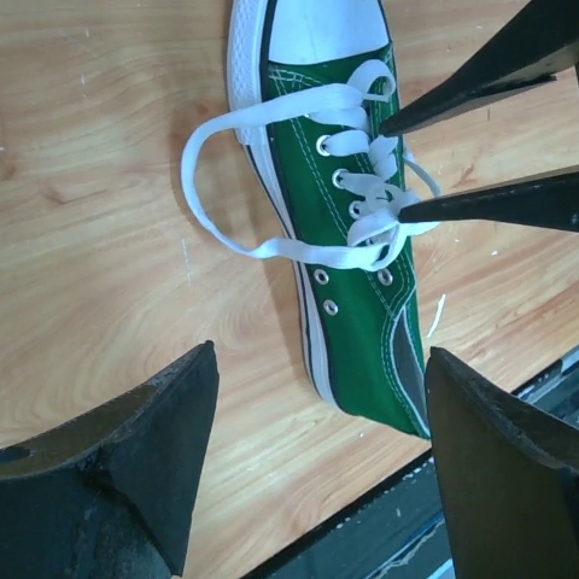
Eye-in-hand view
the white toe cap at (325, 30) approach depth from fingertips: 0.153 m
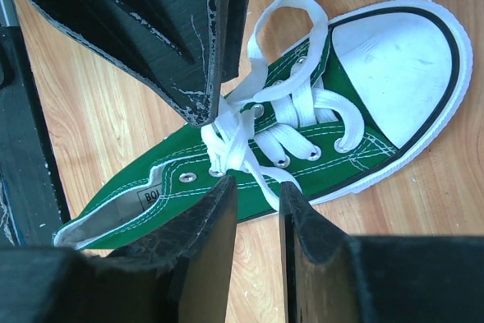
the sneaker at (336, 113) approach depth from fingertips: 0.048 m
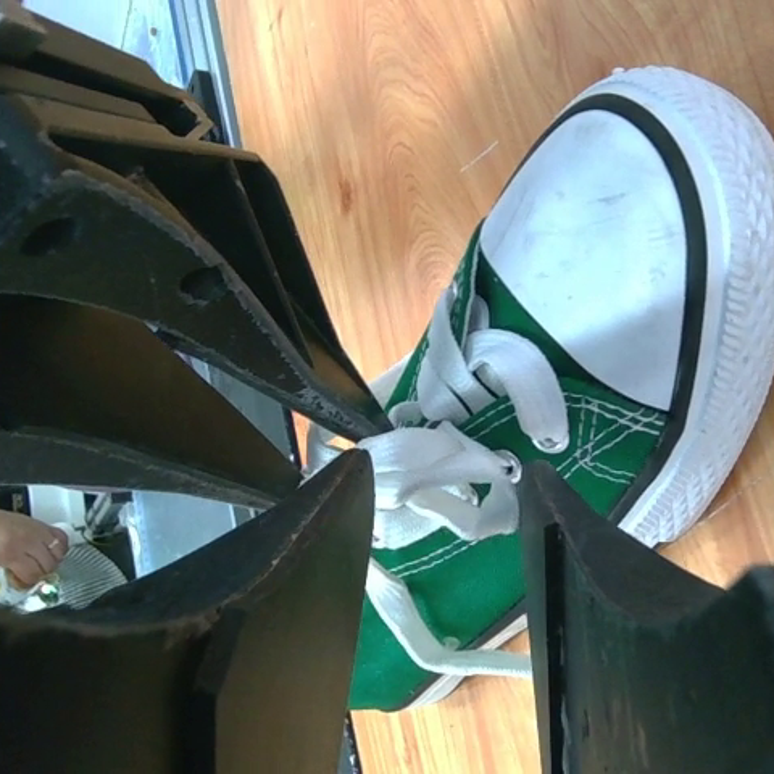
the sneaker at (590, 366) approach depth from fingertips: 0.019 m
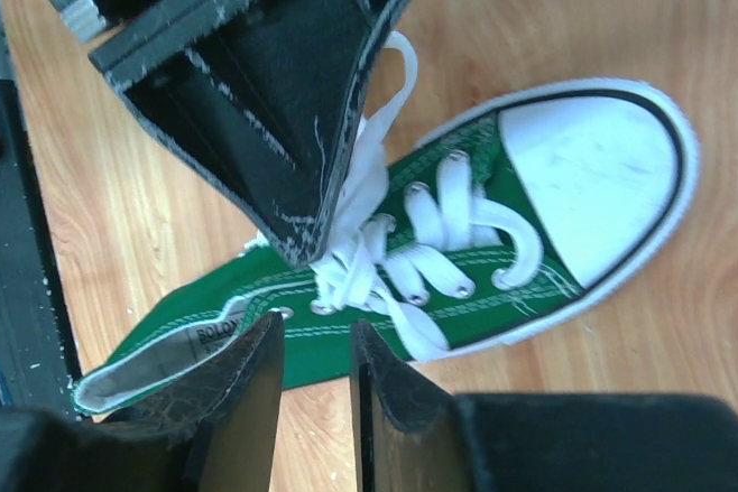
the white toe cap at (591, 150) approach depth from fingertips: 0.054 m
